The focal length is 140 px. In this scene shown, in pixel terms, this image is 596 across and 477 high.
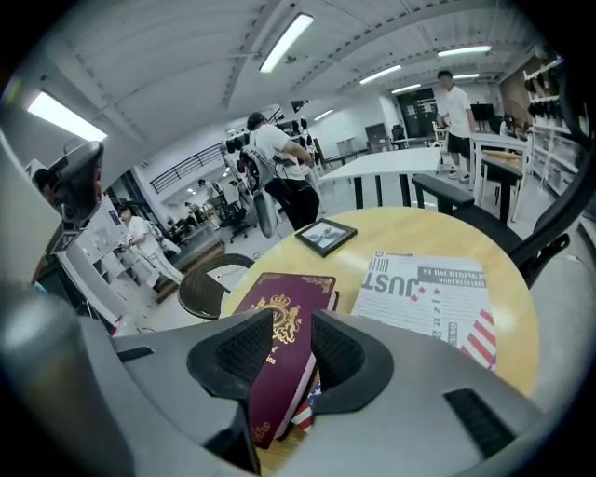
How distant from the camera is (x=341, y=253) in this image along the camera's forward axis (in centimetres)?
31.2

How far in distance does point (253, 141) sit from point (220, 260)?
106.0cm

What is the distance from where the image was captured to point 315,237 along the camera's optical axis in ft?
1.274

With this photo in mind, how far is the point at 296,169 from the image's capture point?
1185mm

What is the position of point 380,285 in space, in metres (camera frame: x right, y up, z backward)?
(0.116, -0.062, -0.170)

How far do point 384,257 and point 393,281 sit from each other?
0.157ft

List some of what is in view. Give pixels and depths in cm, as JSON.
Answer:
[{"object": "maroon book", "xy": [279, 321], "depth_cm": 17.5}]

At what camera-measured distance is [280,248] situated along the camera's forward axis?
43.1 cm

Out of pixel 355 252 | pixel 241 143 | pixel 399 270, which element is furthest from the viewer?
pixel 241 143

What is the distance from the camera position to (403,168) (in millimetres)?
516

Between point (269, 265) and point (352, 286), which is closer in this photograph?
point (352, 286)

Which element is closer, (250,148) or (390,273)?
(390,273)

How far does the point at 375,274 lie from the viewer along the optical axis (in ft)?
0.614

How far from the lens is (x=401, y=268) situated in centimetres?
17.4

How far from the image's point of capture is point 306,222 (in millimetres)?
1517

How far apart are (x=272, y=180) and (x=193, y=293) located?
106.5 centimetres

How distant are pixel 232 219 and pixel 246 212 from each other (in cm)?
37.3

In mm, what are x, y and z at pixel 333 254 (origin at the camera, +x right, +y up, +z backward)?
(89, -34, -318)
